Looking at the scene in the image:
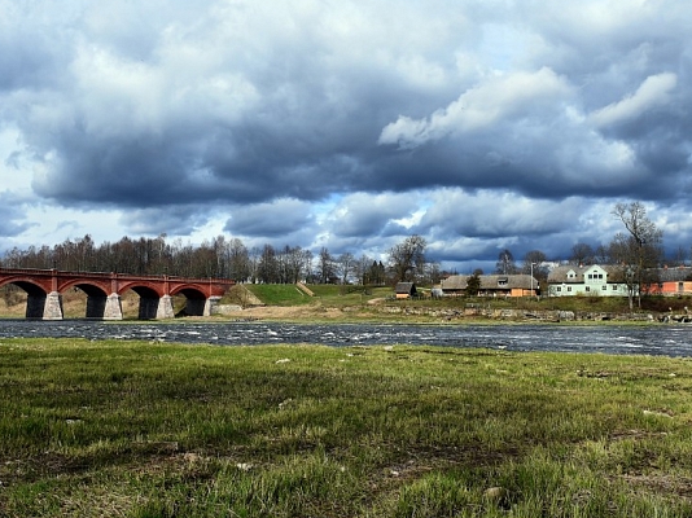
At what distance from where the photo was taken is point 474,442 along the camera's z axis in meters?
9.50

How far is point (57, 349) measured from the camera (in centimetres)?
2715

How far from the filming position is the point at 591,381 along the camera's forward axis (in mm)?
18919

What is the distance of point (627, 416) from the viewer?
12.2m

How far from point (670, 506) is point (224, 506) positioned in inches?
192

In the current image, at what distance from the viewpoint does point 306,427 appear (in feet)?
32.9

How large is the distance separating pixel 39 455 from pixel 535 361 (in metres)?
22.7

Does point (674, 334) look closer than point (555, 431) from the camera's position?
No

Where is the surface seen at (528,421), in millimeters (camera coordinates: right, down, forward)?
(3685, 3330, 11276)

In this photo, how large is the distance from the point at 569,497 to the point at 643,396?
10789 millimetres

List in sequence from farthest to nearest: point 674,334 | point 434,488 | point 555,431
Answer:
point 674,334
point 555,431
point 434,488

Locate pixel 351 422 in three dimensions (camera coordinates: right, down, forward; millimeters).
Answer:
(112, 3221, 10737)

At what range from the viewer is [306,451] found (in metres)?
8.50

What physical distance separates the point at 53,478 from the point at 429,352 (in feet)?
84.4

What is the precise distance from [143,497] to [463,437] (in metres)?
5.70

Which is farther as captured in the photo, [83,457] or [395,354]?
[395,354]

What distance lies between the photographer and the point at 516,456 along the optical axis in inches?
335

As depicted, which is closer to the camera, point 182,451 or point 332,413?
point 182,451

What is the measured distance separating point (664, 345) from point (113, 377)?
43239mm

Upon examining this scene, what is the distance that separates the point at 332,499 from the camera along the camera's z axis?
20.6 feet

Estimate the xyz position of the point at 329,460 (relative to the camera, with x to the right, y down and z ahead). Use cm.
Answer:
(-23, 291, 787)

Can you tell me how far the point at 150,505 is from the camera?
18.7ft

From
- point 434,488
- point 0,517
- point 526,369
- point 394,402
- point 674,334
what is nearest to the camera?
point 0,517
